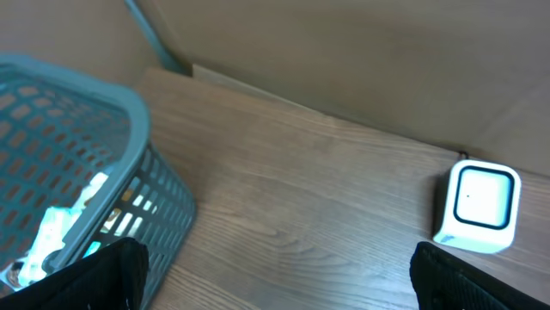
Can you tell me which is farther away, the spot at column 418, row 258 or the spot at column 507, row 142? the spot at column 507, row 142
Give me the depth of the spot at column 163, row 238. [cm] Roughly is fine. 40 cm
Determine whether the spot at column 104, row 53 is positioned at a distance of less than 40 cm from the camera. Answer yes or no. no
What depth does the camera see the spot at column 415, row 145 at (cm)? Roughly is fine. 53 cm
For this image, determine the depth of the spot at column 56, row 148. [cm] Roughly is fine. 46 cm
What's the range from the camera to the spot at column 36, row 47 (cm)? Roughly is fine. 52 cm
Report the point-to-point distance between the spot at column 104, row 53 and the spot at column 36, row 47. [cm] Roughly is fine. 13 cm
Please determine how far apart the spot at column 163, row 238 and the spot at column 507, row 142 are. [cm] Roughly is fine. 55 cm
